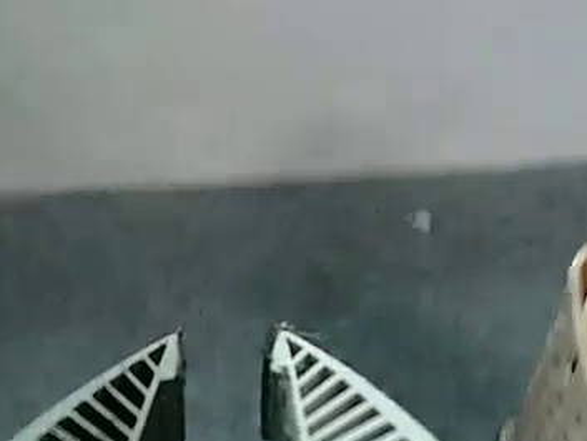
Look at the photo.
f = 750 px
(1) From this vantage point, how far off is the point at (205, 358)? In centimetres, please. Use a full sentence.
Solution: Relative to the camera, the point at (205, 358) sits at a depth of 42.8 centimetres.
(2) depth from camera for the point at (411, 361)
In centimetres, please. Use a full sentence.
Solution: From the lens, the point at (411, 361) is about 42.2 centimetres away.
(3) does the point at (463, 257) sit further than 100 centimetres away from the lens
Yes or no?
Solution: no
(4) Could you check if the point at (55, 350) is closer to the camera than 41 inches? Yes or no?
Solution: yes
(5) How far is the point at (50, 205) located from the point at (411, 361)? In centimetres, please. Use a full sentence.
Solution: distance from the point at (50, 205) to the point at (411, 361) is roughly 26.5 centimetres
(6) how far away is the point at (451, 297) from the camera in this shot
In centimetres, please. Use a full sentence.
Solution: The depth of the point at (451, 297) is 44.9 centimetres.
